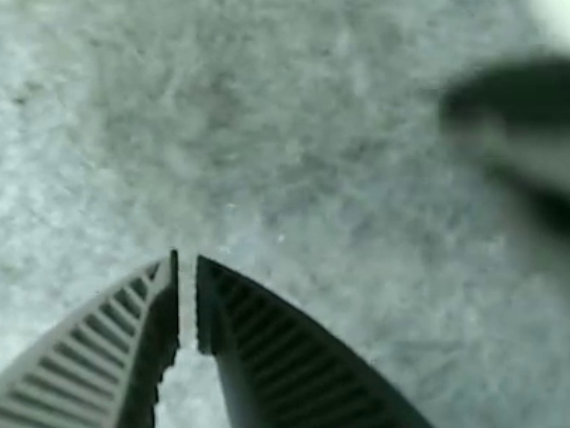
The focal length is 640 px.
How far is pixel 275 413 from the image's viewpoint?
9.0 cm

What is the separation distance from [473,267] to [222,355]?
51 millimetres

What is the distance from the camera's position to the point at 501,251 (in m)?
0.125

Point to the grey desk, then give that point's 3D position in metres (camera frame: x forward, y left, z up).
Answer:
(17, 51), at (0.126, 0.054, 0.033)

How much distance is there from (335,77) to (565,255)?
0.054 metres

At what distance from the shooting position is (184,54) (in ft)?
0.403

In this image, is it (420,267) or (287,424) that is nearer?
(287,424)

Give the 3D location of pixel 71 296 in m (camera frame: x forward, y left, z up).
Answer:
(0.138, 0.046, -0.018)

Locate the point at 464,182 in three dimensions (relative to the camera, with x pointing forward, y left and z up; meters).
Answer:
(0.123, -0.033, 0.006)

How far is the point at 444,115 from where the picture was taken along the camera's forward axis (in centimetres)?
12.0

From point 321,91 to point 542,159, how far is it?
4.2 cm

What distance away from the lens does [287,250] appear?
13.0 cm

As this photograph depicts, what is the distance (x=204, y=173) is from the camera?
0.419ft

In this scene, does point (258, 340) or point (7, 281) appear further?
point (7, 281)

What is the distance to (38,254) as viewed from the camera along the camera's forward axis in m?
0.136

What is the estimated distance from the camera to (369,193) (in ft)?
0.411
